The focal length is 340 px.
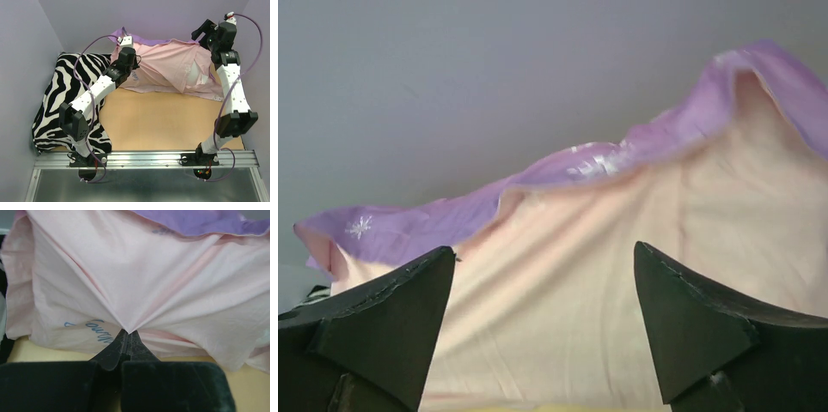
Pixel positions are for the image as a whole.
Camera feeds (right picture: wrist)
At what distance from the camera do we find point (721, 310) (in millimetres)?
75

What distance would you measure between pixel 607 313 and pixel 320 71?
39.7 cm

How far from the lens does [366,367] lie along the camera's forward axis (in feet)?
0.263

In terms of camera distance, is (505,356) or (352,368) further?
(505,356)

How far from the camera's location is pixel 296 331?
0.060 metres

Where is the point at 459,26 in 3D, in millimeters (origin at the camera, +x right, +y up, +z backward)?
(-95, 181, -336)

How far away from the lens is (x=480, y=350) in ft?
1.156

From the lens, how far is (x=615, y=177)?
362 millimetres

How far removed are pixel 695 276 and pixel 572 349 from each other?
27.7cm

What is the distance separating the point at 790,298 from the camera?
0.289 meters

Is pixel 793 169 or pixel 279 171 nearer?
pixel 793 169

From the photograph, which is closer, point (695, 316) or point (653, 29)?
point (695, 316)

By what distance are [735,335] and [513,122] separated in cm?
42.7

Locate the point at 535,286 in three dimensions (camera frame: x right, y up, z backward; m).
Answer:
(-0.020, -0.083, -0.361)

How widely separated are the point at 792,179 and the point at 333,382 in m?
0.363

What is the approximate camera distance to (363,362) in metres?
0.079

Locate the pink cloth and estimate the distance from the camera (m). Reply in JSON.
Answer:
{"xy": [588, 301], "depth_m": 0.354}

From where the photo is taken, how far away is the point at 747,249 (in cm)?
30.9
